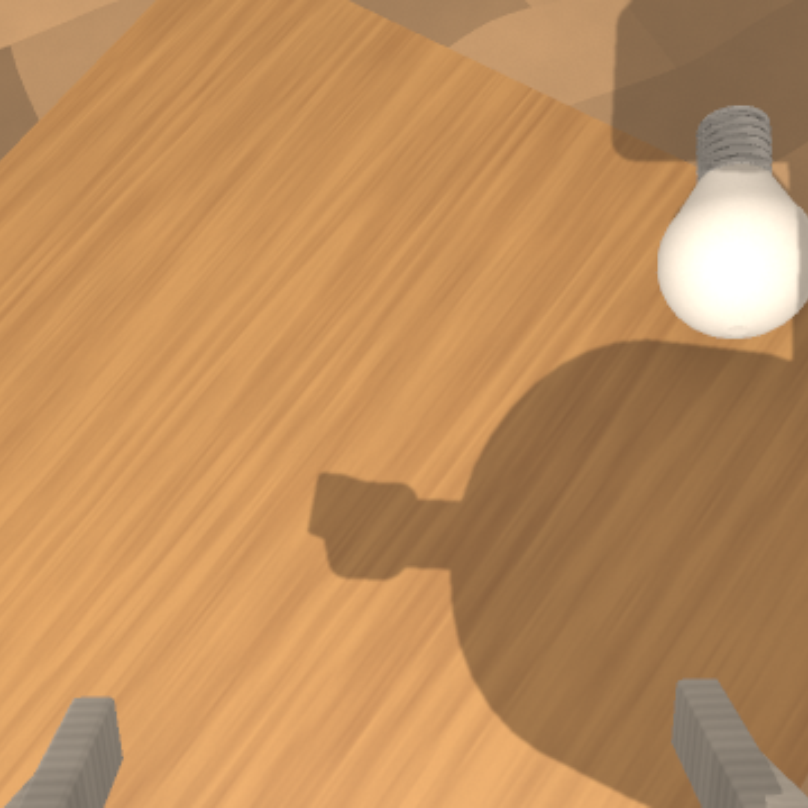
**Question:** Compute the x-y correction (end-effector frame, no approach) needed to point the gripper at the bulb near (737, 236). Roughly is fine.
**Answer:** I'd say 7cm right and 6cm up.

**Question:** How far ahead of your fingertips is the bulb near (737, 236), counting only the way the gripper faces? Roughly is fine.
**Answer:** 8cm.

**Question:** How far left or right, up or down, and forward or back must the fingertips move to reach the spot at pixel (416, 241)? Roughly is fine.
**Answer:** Approximately 1cm right, 5cm up and 13cm forward.

